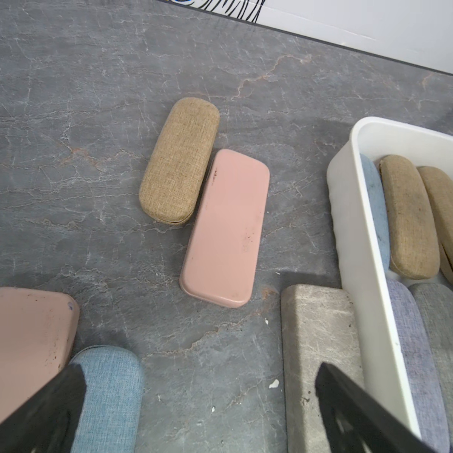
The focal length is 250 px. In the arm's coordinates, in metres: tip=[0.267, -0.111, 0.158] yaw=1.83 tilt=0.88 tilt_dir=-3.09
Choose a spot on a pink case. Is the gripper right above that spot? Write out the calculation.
Pink case: pixel (226, 227)
Going straight down, the gripper lands at: (160, 353)
Error right in the picture ≈ 0.057 m
Error up in the picture ≈ 0.110 m
Picture right, in the arm's axes = (cos(yaw), sin(yaw)) = (cos(1.83), sin(1.83)) = (-0.256, 0.967)
Picture up, in the arm's axes = (-sin(yaw), cos(yaw)) = (-0.967, -0.256)
Move = error right · picture right + error up · picture up = 0.057 · (-0.256, 0.967) + 0.110 · (-0.967, -0.256) = (-0.121, 0.027) m
Target = tip + move = (0.267, -0.111) + (-0.121, 0.027) = (0.146, -0.084) m
Length of the move = √((-0.121)² + 0.027²) = 0.124 m
Lined up (within 0.02 m)? 0.124 ≥ 0.02, so no
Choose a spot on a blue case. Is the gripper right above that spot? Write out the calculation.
Blue case: pixel (112, 392)
Going straight down, the gripper lands at: (160, 353)
Error right in the picture ≈ -0.037 m
Error up in the picture ≈ -0.023 m
Picture right, in the arm's axes = (cos(yaw), sin(yaw)) = (cos(1.83), sin(1.83)) = (-0.256, 0.967)
Picture up, in the arm's axes = (-sin(yaw), cos(yaw)) = (-0.967, -0.256)
Move = error right · picture right + error up · picture up = -0.037 · (-0.256, 0.967) + (-0.023) · (-0.967, -0.256) = (0.032, -0.030) m
Target = tip + move = (0.267, -0.111) + (0.032, -0.030) = (0.299, -0.141) m
Length of the move = √(0.032² + (-0.030)²) = 0.044 m
Lined up (within 0.02 m)? 0.044 ≥ 0.02, so no
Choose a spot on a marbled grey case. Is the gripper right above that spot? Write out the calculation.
Marbled grey case: pixel (312, 344)
Going straight down, the gripper lands at: (160, 353)
Error right in the picture ≈ 0.135 m
Error up in the picture ≈ 0.007 m
Picture right, in the arm's axes = (cos(yaw), sin(yaw)) = (cos(1.83), sin(1.83)) = (-0.256, 0.967)
Picture up, in the arm's axes = (-sin(yaw), cos(yaw)) = (-0.967, -0.256)
Move = error right · picture right + error up · picture up = 0.135 · (-0.256, 0.967) + 0.007 · (-0.967, -0.256) = (-0.041, 0.129) m
Target = tip + move = (0.267, -0.111) + (-0.041, 0.129) = (0.226, 0.018) m
Length of the move = √((-0.041)² + 0.129²) = 0.135 m
Lined up (within 0.02 m)? 0.135 ≥ 0.02, so no
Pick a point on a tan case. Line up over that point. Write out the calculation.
Tan case: pixel (180, 161)
Going straight down, the gripper lands at: (160, 353)
Error right in the picture ≈ 0.006 m
Error up in the picture ≈ 0.176 m
Picture right, in the arm's axes = (cos(yaw), sin(yaw)) = (cos(1.83), sin(1.83)) = (-0.256, 0.967)
Picture up, in the arm's axes = (-sin(yaw), cos(yaw)) = (-0.967, -0.256)
Move = error right · picture right + error up · picture up = 0.006 · (-0.256, 0.967) + 0.176 · (-0.967, -0.256) = (-0.172, -0.039) m
Target = tip + move = (0.267, -0.111) + (-0.172, -0.039) = (0.095, -0.150) m
Length of the move = √((-0.172)² + (-0.039)²) = 0.176 m
Lined up before the move (within 0.02 m)? 0.176 ≥ 0.02, so no
